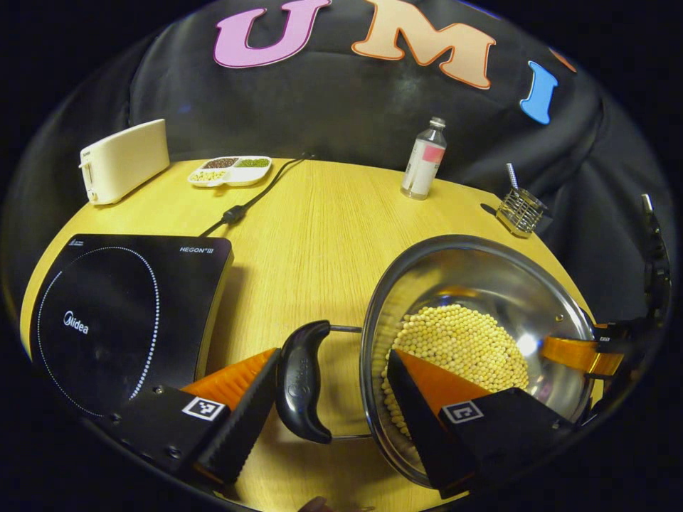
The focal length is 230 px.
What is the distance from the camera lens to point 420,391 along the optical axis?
0.287 ft

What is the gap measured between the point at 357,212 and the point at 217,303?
10.07 inches

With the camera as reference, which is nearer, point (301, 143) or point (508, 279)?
point (508, 279)

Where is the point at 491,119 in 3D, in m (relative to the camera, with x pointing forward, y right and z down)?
(0.385, 0.389, -0.404)

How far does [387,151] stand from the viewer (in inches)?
20.04

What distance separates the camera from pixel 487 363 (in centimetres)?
16.4

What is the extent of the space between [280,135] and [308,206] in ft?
1.017

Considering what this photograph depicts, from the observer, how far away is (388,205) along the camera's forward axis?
0.377 m

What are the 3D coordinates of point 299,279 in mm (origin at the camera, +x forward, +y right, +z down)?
(232, -44, 27)

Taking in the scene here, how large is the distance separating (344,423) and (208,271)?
17.1 centimetres

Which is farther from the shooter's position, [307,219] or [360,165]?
[360,165]

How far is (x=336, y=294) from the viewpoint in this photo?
8.84 inches

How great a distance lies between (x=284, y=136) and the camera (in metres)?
0.484

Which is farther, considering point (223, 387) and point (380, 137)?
point (380, 137)

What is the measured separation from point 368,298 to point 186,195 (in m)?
0.360

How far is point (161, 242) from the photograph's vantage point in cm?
16.7

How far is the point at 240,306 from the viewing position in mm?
194
